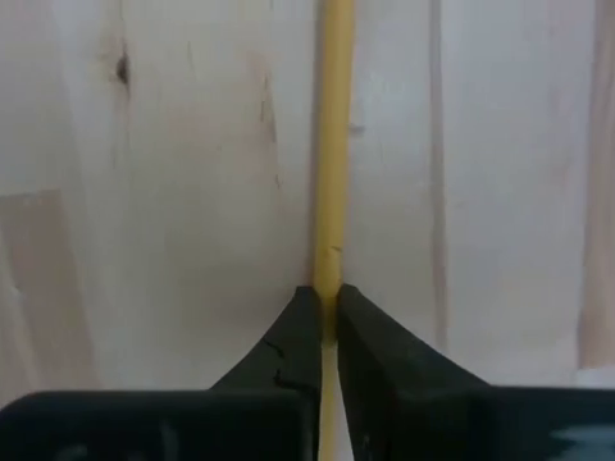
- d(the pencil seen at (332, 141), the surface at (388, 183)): 0.018 meters
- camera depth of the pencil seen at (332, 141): 0.093 meters
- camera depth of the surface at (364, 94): 0.094 meters
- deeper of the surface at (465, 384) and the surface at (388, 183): the surface at (388, 183)
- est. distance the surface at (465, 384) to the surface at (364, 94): 0.063 meters
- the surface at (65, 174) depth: 0.082 meters
